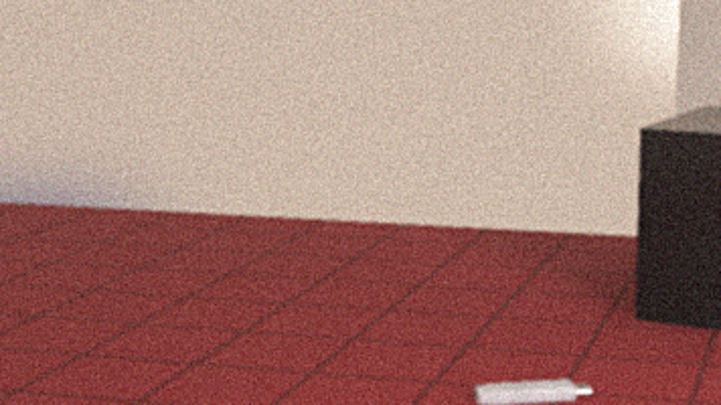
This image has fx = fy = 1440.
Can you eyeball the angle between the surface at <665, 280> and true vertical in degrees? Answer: 0
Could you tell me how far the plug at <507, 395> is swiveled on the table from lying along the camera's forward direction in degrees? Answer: 84
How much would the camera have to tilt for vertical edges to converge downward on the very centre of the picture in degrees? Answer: 80
